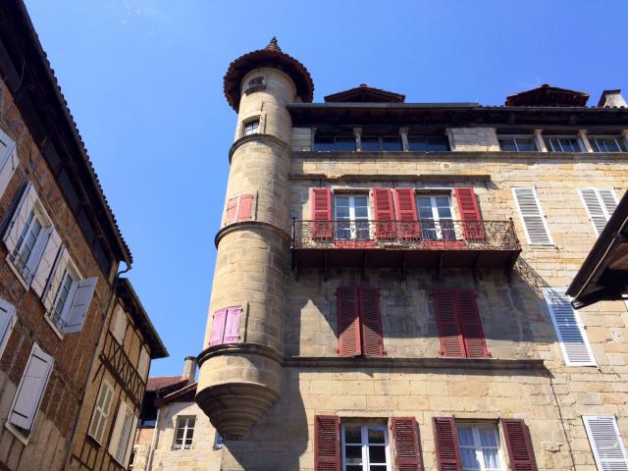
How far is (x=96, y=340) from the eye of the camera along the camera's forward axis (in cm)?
1455

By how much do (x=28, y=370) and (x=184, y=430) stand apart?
15.4 m

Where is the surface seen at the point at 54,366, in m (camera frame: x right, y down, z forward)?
(-5.67, 2.86, 12.27)

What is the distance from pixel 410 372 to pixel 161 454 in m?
16.4

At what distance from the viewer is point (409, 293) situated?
13391 millimetres

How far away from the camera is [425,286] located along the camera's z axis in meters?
13.5

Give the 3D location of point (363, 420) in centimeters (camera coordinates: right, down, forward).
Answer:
(101, 376, 1140)

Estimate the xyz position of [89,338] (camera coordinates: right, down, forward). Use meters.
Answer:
(-5.67, 2.59, 14.19)

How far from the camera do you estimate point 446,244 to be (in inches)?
550

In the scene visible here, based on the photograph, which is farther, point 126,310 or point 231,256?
point 126,310

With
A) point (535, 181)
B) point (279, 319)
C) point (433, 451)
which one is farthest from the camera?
point (535, 181)

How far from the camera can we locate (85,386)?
13758 mm

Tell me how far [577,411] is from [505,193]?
637 cm

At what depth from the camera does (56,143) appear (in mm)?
12750

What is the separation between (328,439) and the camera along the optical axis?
36.0 feet

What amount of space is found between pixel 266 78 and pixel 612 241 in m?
13.6

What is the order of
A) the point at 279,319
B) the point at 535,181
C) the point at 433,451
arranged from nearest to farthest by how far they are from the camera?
1. the point at 433,451
2. the point at 279,319
3. the point at 535,181

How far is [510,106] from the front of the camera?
18109mm

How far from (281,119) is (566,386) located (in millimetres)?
10858

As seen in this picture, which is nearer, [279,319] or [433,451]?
[433,451]

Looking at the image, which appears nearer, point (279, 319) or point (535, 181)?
point (279, 319)

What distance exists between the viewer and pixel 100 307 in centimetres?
1496

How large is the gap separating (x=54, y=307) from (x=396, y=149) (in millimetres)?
10649
